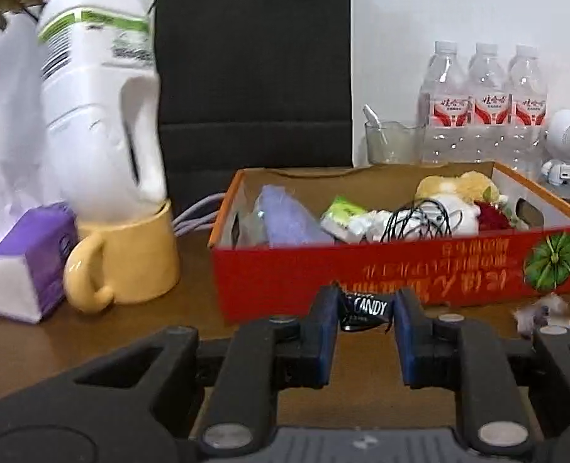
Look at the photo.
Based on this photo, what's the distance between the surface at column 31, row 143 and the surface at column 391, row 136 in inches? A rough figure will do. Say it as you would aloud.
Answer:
Twenty-three inches
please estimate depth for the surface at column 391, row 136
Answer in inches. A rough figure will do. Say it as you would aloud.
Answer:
Twenty-six inches
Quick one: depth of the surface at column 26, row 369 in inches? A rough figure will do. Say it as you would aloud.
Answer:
Thirteen inches
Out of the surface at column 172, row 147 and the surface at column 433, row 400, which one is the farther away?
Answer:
The surface at column 172, row 147
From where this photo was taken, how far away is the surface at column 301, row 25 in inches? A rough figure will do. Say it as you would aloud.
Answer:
Twenty-one inches
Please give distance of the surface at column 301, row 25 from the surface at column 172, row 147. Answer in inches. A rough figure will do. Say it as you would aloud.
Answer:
Nine inches
